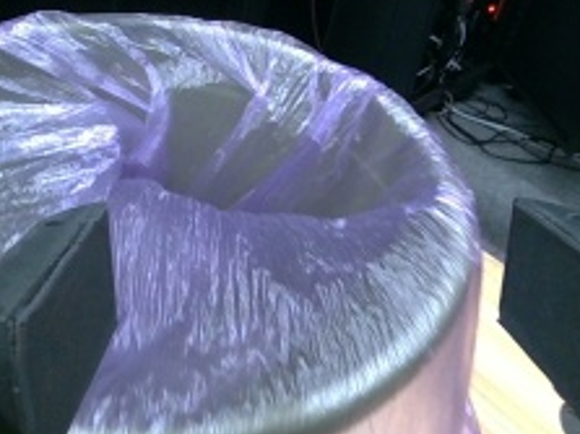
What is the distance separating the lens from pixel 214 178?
0.256 metres

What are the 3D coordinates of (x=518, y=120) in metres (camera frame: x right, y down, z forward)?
(0.783, -0.333, 1.971)

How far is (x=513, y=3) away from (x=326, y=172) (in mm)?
1889

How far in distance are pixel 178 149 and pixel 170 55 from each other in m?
0.042

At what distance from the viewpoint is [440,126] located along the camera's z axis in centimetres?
190.6

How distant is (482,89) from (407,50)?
0.607 m

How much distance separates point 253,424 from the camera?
126 millimetres

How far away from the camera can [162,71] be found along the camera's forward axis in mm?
242

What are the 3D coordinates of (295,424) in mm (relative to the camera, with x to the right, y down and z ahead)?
(1, 47, 129)

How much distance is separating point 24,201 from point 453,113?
1.913 meters

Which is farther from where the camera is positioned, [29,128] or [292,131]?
[292,131]

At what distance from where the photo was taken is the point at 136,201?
18.2cm

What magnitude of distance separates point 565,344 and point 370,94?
172mm

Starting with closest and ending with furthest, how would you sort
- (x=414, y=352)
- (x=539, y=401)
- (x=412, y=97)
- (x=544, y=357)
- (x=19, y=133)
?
(x=544, y=357) → (x=414, y=352) → (x=19, y=133) → (x=539, y=401) → (x=412, y=97)

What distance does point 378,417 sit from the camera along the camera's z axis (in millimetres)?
143

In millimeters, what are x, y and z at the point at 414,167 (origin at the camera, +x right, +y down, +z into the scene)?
(48, -19, 220)

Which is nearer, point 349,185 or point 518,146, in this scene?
point 349,185

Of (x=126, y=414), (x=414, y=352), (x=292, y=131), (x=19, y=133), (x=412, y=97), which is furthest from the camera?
(x=412, y=97)

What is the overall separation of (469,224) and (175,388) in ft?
0.370

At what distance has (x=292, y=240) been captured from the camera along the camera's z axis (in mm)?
178

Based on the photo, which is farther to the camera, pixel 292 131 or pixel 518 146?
pixel 518 146

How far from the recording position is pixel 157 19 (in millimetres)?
260

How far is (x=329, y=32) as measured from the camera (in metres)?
1.681
